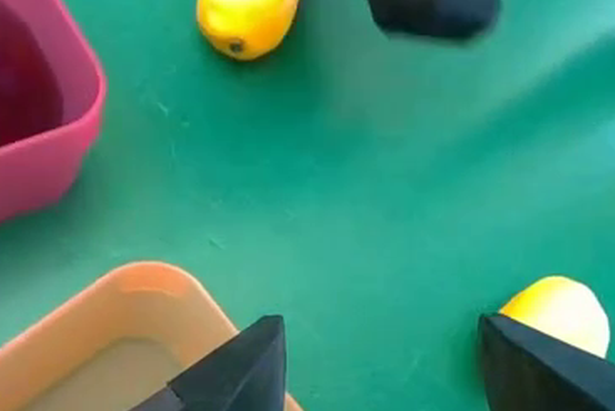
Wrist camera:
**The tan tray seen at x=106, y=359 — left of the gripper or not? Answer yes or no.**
yes

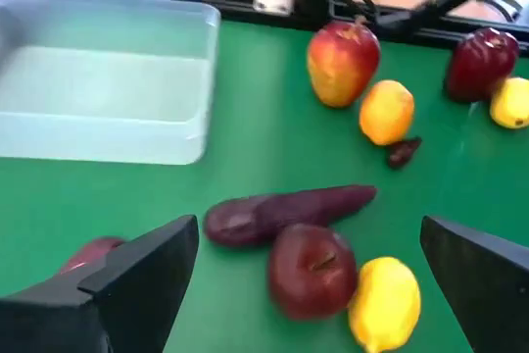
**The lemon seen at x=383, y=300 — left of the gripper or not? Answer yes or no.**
no

